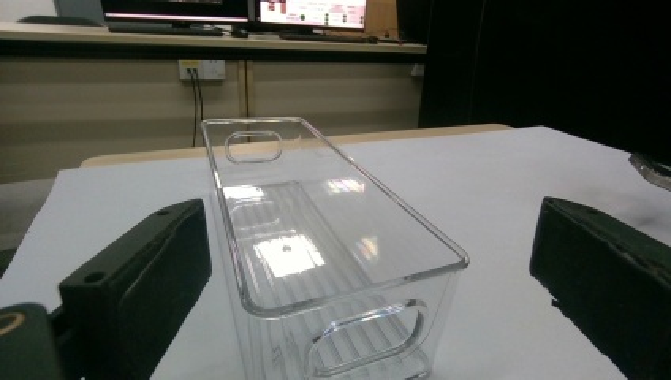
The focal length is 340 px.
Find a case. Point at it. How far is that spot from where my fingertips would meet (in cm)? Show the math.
Where the fingertips would meet: pixel (365, 212), depth ≈ 11.4 cm
Case: pixel (344, 266), depth ≈ 25.6 cm
Ahead = object depth − fingertip depth = 25.6 − 11.4 = 14.2 cm
Right of the fingertips ≈ -0.3 cm
Down from the fingertips ≈ 5.0 cm
Total distance = √(ahead² + right² + down²) = √(14.2² + (-0.3)² + 5.0²) = 15.1 cm
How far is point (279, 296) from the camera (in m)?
0.23
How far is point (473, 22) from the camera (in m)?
1.43
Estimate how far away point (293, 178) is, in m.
0.37
